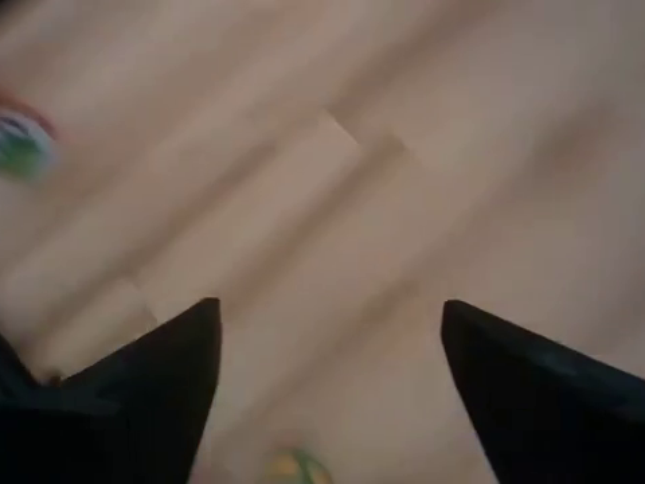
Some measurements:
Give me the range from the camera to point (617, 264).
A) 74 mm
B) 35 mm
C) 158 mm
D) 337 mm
D
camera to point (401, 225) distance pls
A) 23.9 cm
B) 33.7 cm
B
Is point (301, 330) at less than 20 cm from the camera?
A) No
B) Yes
A
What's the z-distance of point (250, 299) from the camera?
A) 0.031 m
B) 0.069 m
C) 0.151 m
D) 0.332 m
D
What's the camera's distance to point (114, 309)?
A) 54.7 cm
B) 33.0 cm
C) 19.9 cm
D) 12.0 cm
B
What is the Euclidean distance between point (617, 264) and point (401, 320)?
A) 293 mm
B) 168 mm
B
